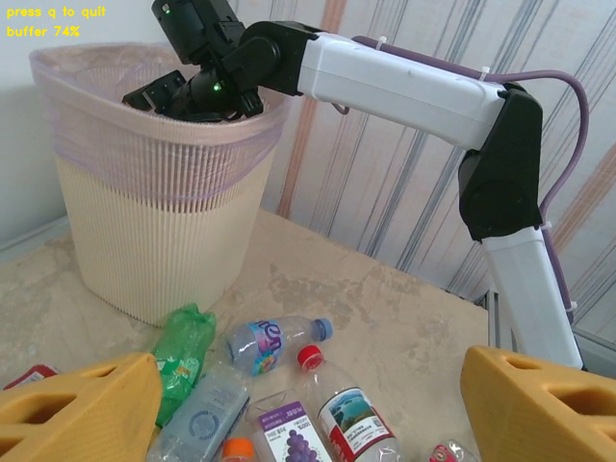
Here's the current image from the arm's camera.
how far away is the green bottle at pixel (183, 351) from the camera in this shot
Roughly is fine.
42 cm
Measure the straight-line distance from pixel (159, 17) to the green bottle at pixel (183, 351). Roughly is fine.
35 cm
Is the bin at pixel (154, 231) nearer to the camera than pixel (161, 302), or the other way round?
the bin at pixel (154, 231)
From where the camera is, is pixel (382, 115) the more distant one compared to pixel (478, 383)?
yes
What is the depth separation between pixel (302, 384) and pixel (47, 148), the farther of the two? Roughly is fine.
15 cm
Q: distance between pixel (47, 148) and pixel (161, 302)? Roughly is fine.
38 cm
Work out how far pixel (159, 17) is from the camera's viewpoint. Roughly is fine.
37 cm
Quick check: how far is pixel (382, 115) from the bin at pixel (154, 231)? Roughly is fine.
26 cm
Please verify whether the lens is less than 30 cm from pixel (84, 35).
no
